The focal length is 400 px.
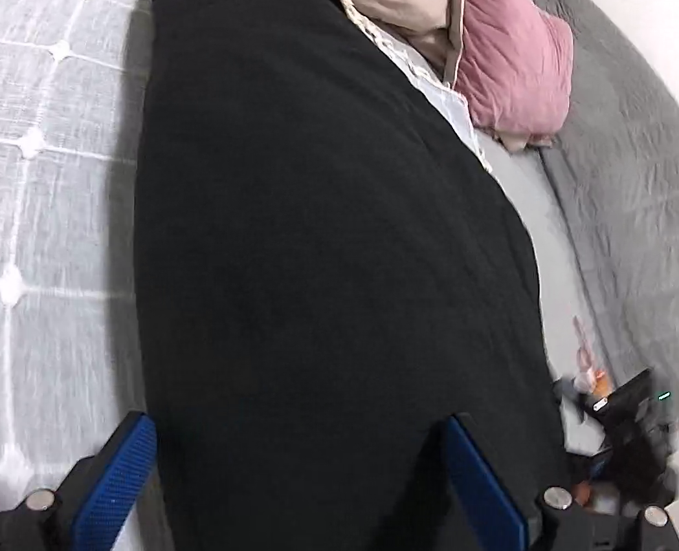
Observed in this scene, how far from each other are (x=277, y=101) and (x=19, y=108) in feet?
0.343

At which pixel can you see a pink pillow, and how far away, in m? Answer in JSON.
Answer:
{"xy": [513, 54], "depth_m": 0.660}

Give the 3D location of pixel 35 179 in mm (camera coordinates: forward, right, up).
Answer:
(111, -107, 38)

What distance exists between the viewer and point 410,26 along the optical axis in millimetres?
585

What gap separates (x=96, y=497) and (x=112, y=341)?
0.202 ft

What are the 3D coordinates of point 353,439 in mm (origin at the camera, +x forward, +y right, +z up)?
(104, 5, -45)

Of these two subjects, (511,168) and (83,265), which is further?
(511,168)

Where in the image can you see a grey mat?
(655, 208)

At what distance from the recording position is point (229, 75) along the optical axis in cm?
14.4

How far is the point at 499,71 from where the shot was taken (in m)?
0.668

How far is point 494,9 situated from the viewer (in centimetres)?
60.3

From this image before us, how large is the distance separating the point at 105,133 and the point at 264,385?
0.403 feet

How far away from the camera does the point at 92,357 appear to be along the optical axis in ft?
0.358

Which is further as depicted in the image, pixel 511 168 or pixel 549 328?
pixel 511 168

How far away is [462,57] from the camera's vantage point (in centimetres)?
66.6

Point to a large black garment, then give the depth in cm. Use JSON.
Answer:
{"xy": [325, 292], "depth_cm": 11.8}

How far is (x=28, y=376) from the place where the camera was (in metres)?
0.091

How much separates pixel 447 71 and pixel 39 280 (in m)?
0.779

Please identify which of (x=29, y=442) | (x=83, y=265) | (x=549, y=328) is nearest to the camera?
(x=29, y=442)

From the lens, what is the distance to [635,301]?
1028 millimetres
